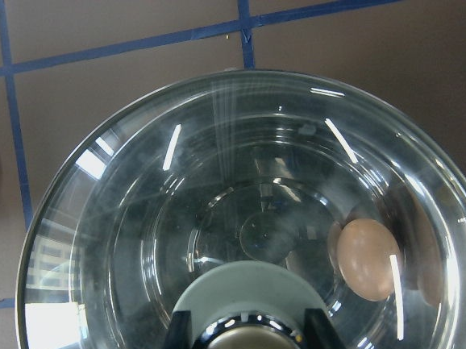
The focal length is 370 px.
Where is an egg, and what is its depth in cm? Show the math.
Pixel: (366, 245)
Edges: (356, 219), (382, 299)
Size in pixels = sqrt((382 - 356)^2 + (299 - 219)^2) = 84 px
True size ≈ 5.7 cm
Distance = focal length * true size / size in pixels = 370 * 5.7 / 84 = 25.1 cm
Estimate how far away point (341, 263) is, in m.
0.268
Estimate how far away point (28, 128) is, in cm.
37.4
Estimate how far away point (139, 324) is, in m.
0.252
